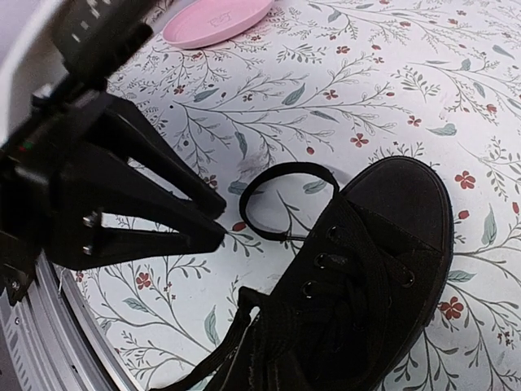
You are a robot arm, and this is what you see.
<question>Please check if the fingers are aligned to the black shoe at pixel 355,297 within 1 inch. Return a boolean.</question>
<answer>False</answer>
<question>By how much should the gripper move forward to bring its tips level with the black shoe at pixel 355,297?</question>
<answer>Something like 1 inch.</answer>
